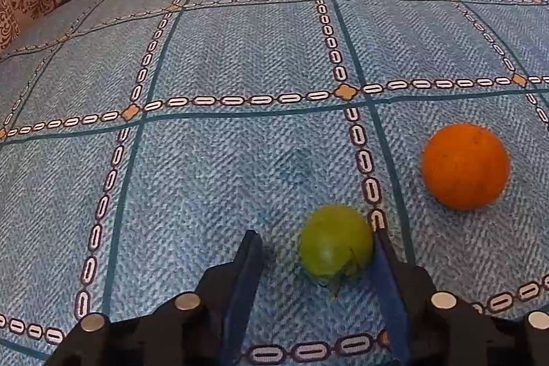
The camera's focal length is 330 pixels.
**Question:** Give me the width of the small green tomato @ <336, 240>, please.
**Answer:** 2.8 centimetres

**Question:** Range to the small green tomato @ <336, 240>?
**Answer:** 11.0 centimetres

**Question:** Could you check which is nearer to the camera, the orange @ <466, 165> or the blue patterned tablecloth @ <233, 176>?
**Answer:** The orange

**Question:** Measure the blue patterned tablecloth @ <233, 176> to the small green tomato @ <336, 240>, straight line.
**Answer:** 6.1 centimetres

